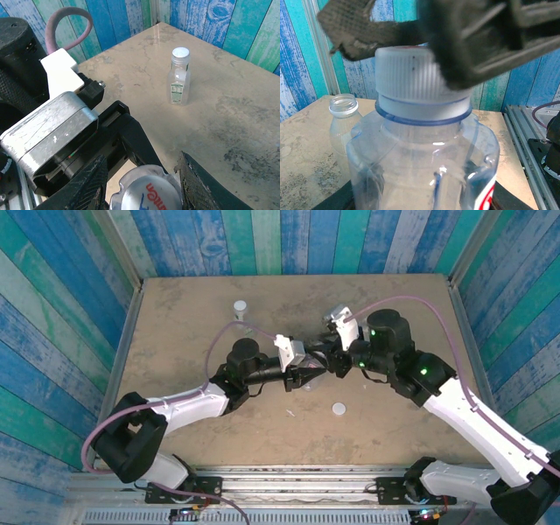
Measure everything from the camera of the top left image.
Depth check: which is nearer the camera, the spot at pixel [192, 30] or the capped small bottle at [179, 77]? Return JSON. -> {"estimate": "capped small bottle at [179, 77]"}
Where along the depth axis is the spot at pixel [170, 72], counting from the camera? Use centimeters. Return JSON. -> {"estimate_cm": 42.1}
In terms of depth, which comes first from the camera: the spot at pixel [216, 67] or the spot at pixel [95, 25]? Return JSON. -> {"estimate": "spot at pixel [216, 67]"}
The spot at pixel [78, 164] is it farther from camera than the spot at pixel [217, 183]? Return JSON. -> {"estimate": true}
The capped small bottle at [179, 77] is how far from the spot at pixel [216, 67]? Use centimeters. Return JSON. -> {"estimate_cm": 22.6}
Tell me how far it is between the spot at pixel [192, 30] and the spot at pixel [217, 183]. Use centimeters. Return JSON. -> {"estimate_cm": 75.6}
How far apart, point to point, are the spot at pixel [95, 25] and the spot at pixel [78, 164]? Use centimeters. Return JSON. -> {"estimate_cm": 68.1}
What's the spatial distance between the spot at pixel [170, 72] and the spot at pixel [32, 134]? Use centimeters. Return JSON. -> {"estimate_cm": 37.2}
